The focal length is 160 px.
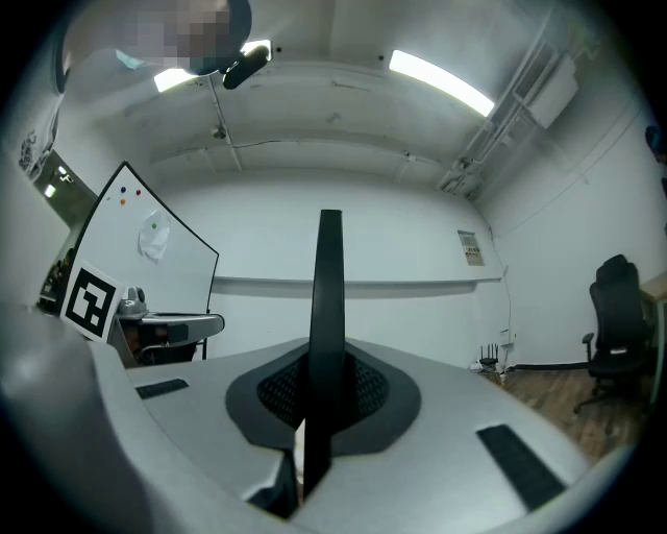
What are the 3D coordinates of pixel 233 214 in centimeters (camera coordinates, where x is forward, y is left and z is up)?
(158.6, 114.0, 53.3)

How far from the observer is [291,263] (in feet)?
4.795

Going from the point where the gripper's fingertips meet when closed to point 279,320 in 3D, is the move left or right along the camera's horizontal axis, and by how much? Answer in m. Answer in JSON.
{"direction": "left", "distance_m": 0.502}

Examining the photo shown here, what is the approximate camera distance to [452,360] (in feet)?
4.599

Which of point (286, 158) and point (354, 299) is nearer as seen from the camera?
point (354, 299)

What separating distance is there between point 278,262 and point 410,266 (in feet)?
4.444

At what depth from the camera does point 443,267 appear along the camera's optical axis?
164.9 cm

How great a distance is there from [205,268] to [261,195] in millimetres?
1050

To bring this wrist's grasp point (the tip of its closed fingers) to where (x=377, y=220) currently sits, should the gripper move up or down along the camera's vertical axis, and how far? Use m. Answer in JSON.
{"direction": "up", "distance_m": 0.524}

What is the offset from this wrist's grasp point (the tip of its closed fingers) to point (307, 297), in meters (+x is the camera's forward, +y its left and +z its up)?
(1.399, 0.246, -0.308)

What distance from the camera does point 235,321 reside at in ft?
4.341

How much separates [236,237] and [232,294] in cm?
59.4

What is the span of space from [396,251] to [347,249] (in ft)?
1.797

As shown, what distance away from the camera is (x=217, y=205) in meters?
1.607

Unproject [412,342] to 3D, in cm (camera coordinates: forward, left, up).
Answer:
(144.8, -82.5, -86.0)

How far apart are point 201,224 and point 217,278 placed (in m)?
0.713

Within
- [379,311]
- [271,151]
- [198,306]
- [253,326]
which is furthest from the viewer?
[271,151]

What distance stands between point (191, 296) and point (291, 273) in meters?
0.867

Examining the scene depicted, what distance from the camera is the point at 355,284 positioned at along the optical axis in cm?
161.6

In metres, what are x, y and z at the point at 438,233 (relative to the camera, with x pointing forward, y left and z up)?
(1.831, -1.371, 0.366)

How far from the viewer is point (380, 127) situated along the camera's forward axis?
159.8 cm

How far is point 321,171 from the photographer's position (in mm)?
1975

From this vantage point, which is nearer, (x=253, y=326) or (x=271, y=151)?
(x=253, y=326)

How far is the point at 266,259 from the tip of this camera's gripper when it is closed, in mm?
1487

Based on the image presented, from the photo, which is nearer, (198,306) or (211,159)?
(198,306)

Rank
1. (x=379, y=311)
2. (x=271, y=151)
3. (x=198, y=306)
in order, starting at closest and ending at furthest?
(x=198, y=306), (x=379, y=311), (x=271, y=151)

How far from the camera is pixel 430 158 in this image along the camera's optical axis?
5.764ft
